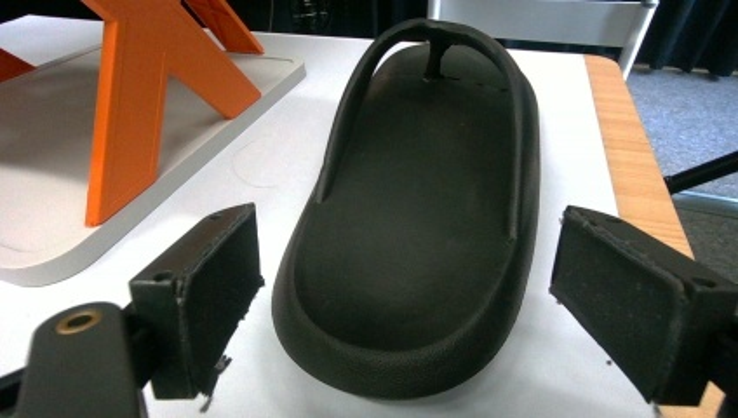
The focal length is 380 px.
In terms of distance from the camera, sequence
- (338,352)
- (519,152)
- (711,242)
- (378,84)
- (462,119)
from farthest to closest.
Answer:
1. (711,242)
2. (378,84)
3. (462,119)
4. (519,152)
5. (338,352)

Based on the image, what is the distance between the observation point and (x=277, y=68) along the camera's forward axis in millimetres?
321

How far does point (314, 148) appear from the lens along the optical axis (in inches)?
9.43

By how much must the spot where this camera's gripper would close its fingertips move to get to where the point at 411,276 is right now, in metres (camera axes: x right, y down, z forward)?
(0.007, 0.018, 0.025)

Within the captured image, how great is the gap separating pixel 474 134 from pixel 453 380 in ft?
0.462

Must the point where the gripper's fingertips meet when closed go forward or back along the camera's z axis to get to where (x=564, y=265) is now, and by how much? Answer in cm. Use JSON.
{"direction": "back", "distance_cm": 1.9}

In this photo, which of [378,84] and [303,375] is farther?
[378,84]

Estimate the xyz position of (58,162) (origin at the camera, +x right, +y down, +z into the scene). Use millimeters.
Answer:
(-183, -27, 221)

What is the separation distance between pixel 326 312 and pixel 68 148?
0.217 m

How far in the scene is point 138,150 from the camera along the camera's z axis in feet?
0.606

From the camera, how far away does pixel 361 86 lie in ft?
0.652

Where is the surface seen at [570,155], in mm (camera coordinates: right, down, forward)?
(121, -32, 226)

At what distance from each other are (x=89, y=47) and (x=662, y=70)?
2191 mm

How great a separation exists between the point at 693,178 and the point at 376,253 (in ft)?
4.102

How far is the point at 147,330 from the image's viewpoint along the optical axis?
0.208 ft

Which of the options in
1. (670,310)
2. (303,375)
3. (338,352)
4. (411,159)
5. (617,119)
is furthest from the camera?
(617,119)

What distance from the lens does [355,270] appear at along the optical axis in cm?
14.0

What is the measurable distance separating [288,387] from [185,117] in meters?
0.212

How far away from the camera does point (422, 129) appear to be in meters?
0.216

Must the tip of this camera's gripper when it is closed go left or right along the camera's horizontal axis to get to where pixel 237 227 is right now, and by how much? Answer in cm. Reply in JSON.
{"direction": "left", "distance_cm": 3.7}

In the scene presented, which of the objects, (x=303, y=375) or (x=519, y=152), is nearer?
(x=303, y=375)

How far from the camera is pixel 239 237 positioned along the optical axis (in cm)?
8.3

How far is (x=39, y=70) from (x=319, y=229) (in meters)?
0.360

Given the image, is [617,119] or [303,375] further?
[617,119]

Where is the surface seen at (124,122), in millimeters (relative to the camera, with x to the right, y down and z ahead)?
(-113, -40, 175)

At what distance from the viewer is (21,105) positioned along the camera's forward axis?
0.939ft

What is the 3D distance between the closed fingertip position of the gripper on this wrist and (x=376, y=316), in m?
0.032
